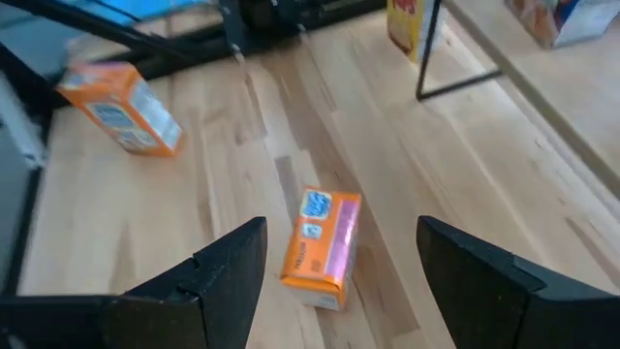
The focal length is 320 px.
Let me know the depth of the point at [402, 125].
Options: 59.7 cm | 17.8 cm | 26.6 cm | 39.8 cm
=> 39.8 cm
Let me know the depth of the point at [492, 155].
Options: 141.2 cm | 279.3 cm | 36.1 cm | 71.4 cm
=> 36.1 cm
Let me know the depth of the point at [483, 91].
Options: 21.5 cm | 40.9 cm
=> 40.9 cm
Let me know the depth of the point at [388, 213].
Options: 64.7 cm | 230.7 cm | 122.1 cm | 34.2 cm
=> 34.2 cm
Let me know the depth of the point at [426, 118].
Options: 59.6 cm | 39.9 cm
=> 39.9 cm
